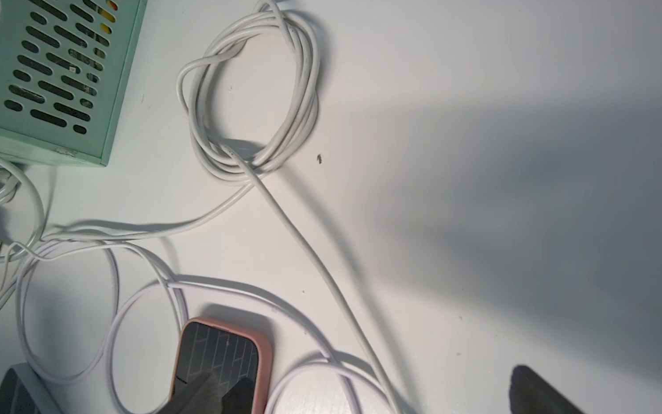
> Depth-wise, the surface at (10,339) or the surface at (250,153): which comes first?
The surface at (250,153)
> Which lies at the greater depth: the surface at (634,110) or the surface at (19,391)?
The surface at (19,391)
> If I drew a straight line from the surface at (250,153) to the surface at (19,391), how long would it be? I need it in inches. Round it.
Approximately 12 inches
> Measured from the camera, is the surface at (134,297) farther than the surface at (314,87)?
Yep
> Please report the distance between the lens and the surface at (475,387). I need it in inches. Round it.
Approximately 5 inches
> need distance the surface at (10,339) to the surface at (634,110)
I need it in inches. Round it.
Approximately 22 inches
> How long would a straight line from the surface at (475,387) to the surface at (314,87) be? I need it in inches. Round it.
Approximately 7 inches
